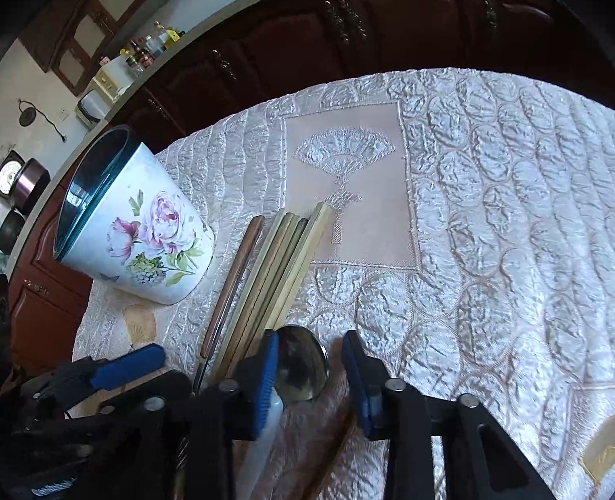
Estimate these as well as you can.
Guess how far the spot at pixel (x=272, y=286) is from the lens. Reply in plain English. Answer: Around 15.8 cm.
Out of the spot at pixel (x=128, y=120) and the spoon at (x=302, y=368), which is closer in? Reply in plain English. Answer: It looks like the spoon at (x=302, y=368) is nearer.
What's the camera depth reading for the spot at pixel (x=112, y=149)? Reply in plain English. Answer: 12.4 cm or so.
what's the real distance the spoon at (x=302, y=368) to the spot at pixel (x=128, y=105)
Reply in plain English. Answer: Looks like 130.7 cm.
